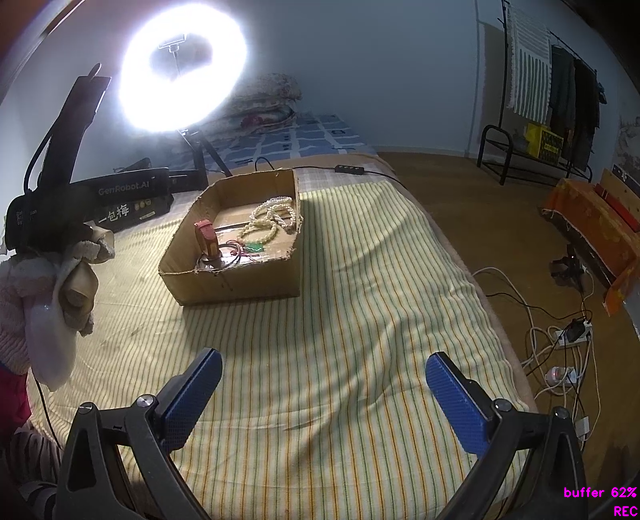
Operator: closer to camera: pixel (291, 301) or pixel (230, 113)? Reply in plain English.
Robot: Pixel (291, 301).
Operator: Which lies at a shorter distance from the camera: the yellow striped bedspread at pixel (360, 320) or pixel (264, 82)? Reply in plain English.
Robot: The yellow striped bedspread at pixel (360, 320) is in front.
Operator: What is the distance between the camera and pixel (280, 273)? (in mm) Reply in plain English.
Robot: Depth: 251 millimeters.
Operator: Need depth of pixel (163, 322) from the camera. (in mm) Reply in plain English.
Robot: The depth is 269 millimeters.
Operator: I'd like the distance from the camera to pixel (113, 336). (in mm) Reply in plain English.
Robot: Roughly 253 millimeters.
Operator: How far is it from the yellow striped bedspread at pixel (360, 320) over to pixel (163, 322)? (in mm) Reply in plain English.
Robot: It comes to 247 millimeters.
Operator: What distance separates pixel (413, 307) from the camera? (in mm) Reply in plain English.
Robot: Estimated at 260 millimeters.
